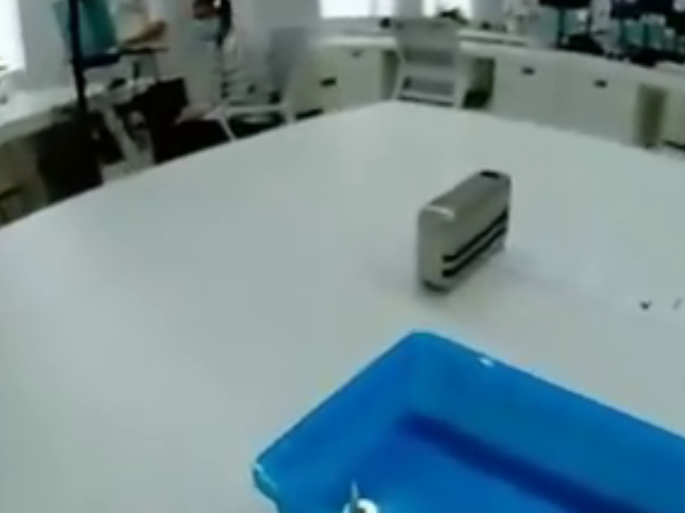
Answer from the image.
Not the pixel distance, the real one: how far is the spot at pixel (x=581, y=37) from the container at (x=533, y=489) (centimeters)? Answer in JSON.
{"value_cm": 563.9}
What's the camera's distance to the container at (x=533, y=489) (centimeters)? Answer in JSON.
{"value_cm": 22.2}
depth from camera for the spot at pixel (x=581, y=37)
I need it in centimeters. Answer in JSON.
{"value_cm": 467.8}
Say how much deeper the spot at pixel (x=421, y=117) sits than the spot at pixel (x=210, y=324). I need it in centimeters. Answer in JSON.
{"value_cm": 59.7}
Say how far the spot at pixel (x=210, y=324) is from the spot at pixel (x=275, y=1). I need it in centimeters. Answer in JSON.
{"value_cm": 417.9}
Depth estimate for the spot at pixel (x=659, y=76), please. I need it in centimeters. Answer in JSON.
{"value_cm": 218.6}
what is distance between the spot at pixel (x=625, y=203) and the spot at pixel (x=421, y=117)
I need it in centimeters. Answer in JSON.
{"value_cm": 48.6}
